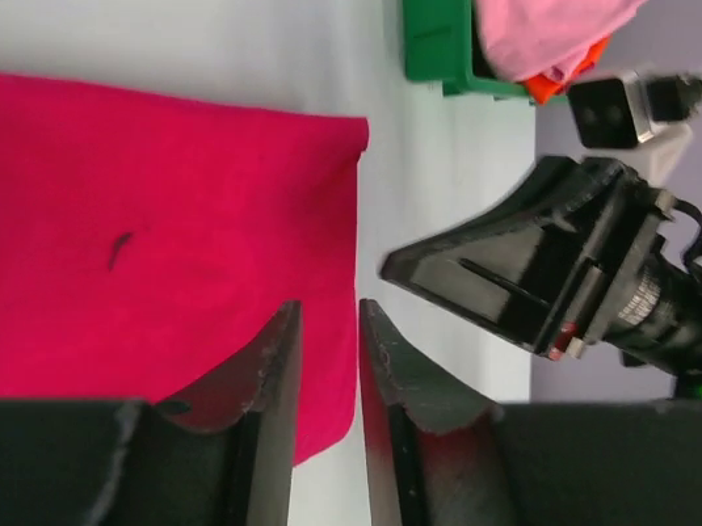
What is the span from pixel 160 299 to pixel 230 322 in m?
0.04

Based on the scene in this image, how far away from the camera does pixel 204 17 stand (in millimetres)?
261

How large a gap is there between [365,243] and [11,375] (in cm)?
25.8

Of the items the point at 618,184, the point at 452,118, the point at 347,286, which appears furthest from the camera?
the point at 452,118

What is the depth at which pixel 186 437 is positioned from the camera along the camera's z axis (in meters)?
0.04

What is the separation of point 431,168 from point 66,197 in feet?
1.12

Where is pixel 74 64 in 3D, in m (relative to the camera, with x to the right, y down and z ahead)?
(-0.118, -0.084, 0.210)

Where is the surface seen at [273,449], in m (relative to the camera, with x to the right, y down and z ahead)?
(-0.013, 0.032, 0.089)

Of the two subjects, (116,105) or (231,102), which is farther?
(231,102)

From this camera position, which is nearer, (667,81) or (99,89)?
(99,89)

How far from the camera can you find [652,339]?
0.28 metres

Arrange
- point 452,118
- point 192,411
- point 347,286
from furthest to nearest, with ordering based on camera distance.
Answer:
point 452,118, point 347,286, point 192,411

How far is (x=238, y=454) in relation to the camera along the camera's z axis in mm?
60

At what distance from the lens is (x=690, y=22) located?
63.6 cm

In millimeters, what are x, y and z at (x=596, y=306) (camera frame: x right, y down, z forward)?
(117, 21, 248)

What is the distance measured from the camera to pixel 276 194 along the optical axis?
281 mm

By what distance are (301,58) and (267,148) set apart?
0.294ft

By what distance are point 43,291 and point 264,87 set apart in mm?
171

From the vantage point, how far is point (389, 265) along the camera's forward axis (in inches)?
9.87

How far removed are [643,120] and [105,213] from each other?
0.27 meters

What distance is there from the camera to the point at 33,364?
191mm

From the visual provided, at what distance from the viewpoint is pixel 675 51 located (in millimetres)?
650

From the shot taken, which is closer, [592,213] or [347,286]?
[592,213]
